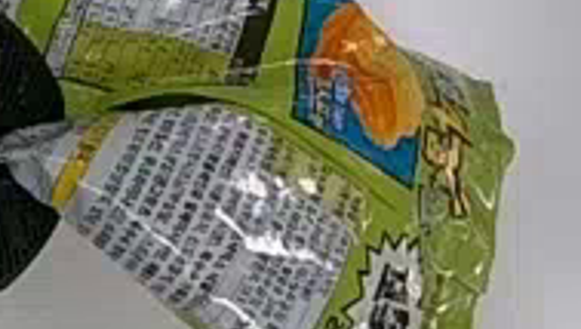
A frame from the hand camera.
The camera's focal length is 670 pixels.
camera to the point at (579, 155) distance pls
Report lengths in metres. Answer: 0.437 metres from the camera.
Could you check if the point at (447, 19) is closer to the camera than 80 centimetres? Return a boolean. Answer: true
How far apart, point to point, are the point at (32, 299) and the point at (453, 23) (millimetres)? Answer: Close to 265 millimetres.
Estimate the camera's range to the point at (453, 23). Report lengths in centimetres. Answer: Roughly 38.1 centimetres.
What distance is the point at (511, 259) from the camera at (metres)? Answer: Roughly 0.413 metres.
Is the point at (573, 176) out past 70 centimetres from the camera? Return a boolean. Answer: false
